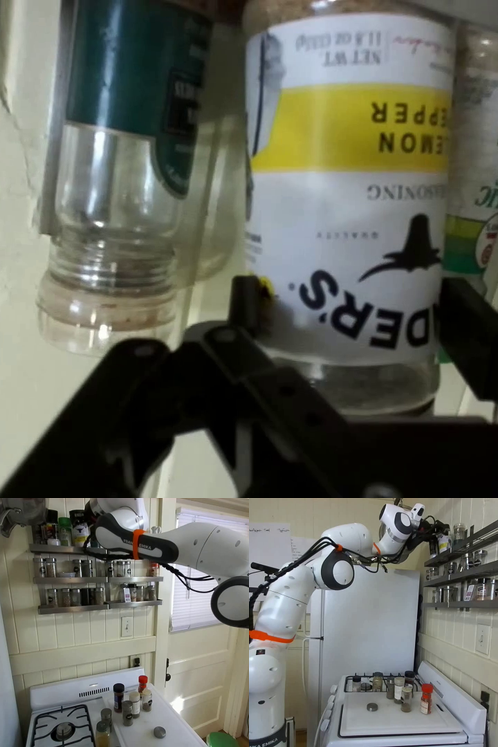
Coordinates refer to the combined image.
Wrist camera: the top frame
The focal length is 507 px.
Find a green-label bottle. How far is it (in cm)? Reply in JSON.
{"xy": [121, 104], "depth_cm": 15.4}
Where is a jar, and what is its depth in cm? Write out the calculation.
Position in the image: (353, 139)
Edge pixels: (249, 208), (445, 208)
Apparent size = 445 - 249 = 196 px
True size ≈ 5.7 cm
Distance from the camera = focal length * true size / apparent size = 507 * 5.7 / 196 = 14.7 cm
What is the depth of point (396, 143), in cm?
13.5
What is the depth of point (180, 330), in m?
0.222
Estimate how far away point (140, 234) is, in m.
0.170
